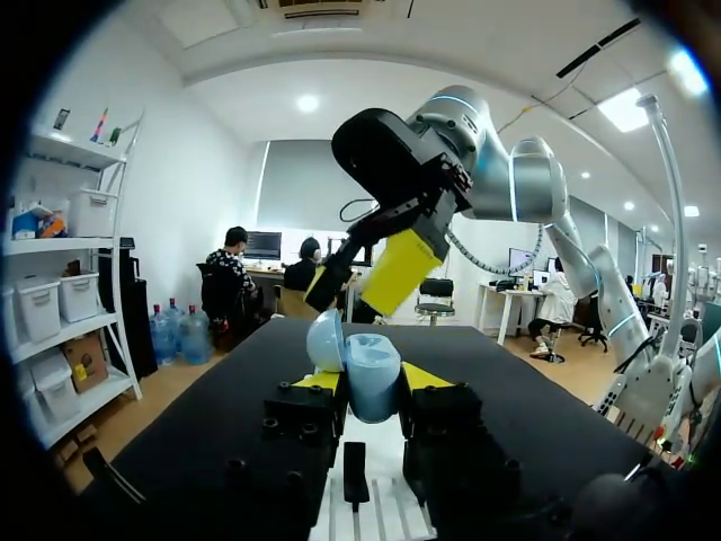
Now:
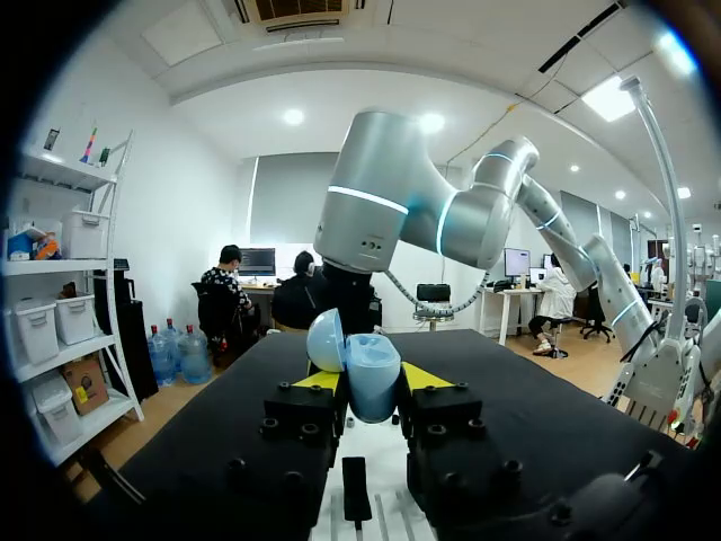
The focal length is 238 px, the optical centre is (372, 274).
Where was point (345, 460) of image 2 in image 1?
[346, 444]
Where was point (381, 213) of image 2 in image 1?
moved
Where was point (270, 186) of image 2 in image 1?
[281, 171]
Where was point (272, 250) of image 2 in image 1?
[278, 235]
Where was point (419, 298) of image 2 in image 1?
[422, 291]
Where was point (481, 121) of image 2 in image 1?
[496, 120]
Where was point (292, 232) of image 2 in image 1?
[300, 218]
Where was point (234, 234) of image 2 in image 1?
[241, 217]
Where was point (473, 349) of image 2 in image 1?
[473, 349]
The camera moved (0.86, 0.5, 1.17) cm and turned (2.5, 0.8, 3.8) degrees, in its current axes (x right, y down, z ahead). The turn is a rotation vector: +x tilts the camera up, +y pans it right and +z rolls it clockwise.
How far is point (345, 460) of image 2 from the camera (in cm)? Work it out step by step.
In image 1: (346, 444)
Lens distortion: too large to triangulate
Depth by eye ≈ 16.2 cm
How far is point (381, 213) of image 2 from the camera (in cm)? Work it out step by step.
In image 1: it moved, so can't triangulate
Depth by eye ≈ 23.5 cm
